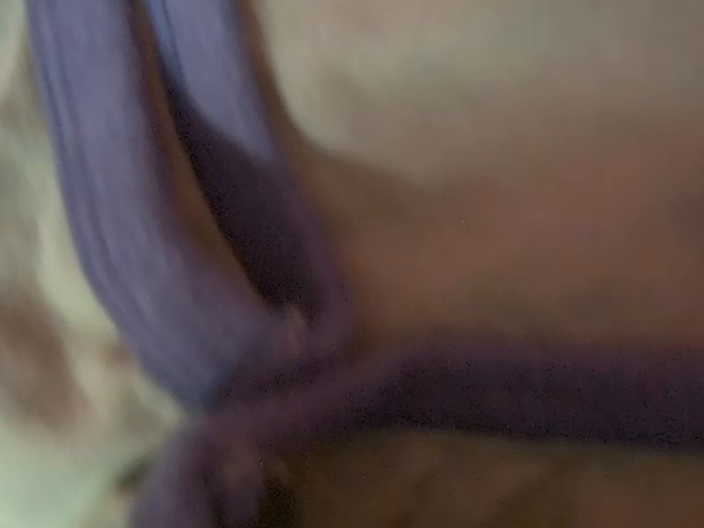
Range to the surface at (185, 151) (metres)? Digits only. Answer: 0.095
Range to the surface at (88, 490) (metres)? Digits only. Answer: 0.100
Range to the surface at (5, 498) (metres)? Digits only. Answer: 0.103
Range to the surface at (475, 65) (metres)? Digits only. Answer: 0.090
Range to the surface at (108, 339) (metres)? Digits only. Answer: 0.098
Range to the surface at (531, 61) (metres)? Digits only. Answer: 0.089
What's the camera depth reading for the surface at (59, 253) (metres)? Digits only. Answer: 0.100
